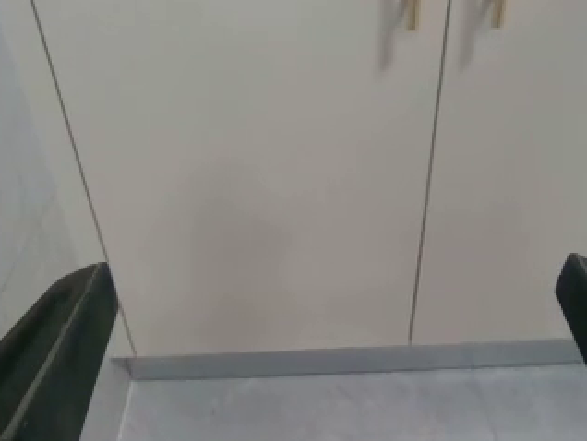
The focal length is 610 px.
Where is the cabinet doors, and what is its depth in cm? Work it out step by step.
Pixel: (259, 152)
Endpoints: (82, 160), (429, 160)
Apparent size = 429 - 82 = 347 px
Real size ≈ 38.5 cm
Depth = focal length × real size / apparent size = 610 × 38.5 / 347 = 67.7 cm
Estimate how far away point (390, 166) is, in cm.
68.2
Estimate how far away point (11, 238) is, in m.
0.589
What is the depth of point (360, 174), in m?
0.686
